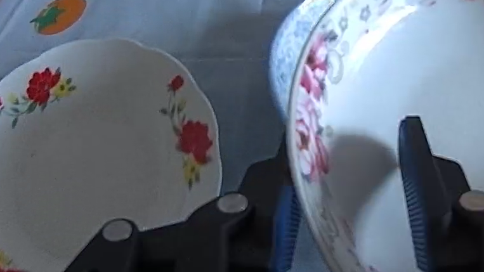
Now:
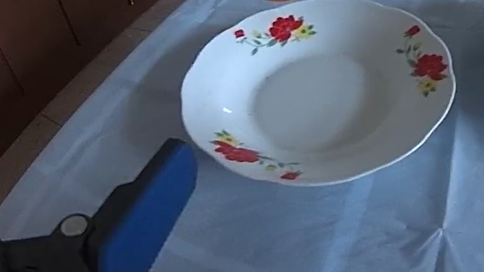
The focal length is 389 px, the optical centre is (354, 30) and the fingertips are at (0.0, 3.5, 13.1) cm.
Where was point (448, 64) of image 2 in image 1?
[214, 139]
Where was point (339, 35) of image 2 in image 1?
[98, 89]
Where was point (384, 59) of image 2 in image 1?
[149, 121]
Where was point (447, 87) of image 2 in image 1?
[212, 176]
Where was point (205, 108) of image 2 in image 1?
out of view
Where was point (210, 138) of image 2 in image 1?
out of view
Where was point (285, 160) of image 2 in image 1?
out of view
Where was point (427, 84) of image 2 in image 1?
[192, 168]
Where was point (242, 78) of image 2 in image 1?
[4, 165]
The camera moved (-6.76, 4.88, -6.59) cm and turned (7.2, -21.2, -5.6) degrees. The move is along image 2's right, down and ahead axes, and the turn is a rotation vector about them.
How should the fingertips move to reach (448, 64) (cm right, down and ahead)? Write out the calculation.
Match in image 1: (214, 139)
Lens distortion: large, but it mostly cancels out here
With the camera's turn undone = (214, 139) rotated by (-7.2, 21.2, 5.6) degrees = (349, 178)
Parallax in y = 178 - 64 = 114 px
Pixels from centre = 178 - 30 = 148 px
Depth = (focal length · move down - pixels from centre · move ahead) / parallax = (389 · 4.88 - 148 · (-6.59)) / 114 = (1898.32 - (-975.32)) / 114 = 2873.64 / 114 = 25.2 cm
Right of the camera = (x - centre x) · depth / focal length = (448 - 354) · 25.2 / 389 = 6.1 cm
Down from the camera = (y - centre y) · depth / focal length = (64 - 30) · 25.2 / 389 = 2.2 cm
From the fingertips = (right, down, depth) - fingertips = (6.1, 2.2, 25.2) - (0.0, 3.5, 13.1) = (6.1, -1.3, 12.1) cm
Would closing now pinch that exact spot? no
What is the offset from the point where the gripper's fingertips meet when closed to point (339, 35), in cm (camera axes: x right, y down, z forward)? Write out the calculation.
Match in image 1: (98, 89)
Lens distortion: too large to triangulate
Estimated depth ≈ 30.8 cm
Right of the camera = (x - centre x) · depth / focal length = (339 - 354) · 30.8 / 389 = -1.2 cm
Down from the camera = (y - centre y) · depth / focal length = (35 - 30) · 30.8 / 389 = 0.4 cm
From the fingertips = (right, down, depth) - fingertips = (-1.2, 0.4, 30.8) - (0.0, 3.5, 13.1) = (-1.2, -3.1, 17.7) cm
Would closing now pinch that exact spot? no
